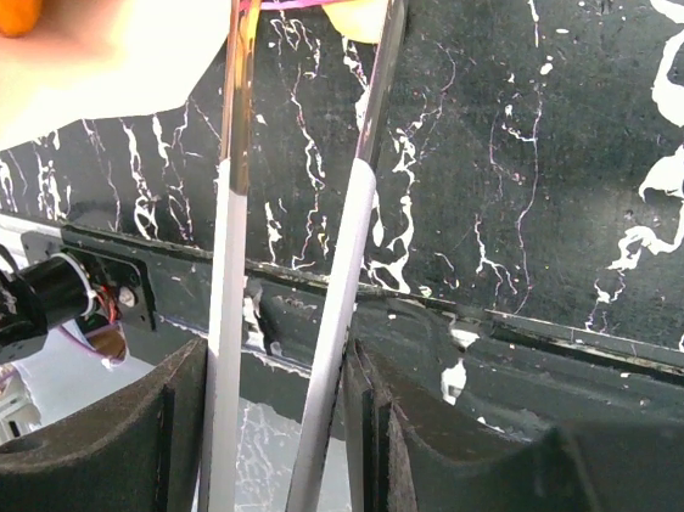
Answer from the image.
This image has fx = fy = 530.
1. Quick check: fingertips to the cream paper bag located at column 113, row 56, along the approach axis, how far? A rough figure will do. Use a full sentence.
The forward offset of the cream paper bag located at column 113, row 56 from the gripper's fingertips along the approach axis is 17 cm.
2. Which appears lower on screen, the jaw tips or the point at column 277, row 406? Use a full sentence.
The point at column 277, row 406 is lower in the image.
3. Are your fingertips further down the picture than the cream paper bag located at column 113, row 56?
Yes.
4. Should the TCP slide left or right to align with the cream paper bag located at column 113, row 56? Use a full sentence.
To line up with the cream paper bag located at column 113, row 56, the gripper must shift left.
